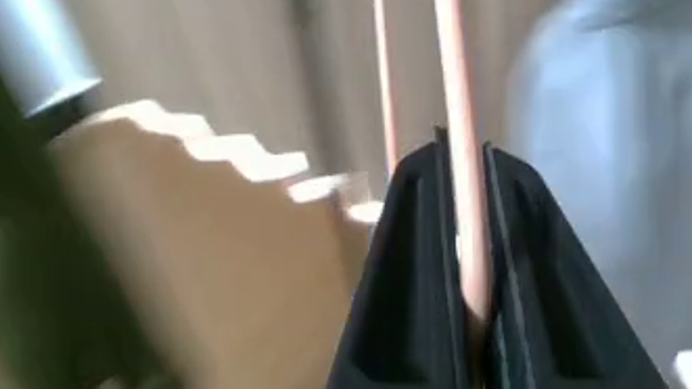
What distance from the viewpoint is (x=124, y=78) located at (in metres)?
1.583

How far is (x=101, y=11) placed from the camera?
4.675 feet

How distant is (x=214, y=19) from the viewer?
122.1cm

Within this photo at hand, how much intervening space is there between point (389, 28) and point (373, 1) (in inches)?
1.88

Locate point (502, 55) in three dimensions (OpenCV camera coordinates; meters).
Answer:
(0.213, -0.189, 0.906)

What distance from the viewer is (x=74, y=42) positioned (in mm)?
1597

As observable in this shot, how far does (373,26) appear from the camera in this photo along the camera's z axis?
3.307ft

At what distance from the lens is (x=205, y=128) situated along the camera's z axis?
1.551 m

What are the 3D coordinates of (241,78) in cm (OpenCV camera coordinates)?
(-19.3, -21.8, 130.4)

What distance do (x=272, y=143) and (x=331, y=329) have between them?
401 mm

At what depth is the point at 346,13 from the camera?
1.026 m

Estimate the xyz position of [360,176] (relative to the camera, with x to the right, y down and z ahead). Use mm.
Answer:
(31, -34, 1330)

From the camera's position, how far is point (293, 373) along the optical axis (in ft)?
4.238

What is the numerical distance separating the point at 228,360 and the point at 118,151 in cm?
71.7

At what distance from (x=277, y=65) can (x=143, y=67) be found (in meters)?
0.422

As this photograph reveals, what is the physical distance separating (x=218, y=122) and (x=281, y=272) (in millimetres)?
350

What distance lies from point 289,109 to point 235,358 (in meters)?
0.492

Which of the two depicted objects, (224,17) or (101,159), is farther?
(101,159)

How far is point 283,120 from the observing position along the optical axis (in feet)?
4.370
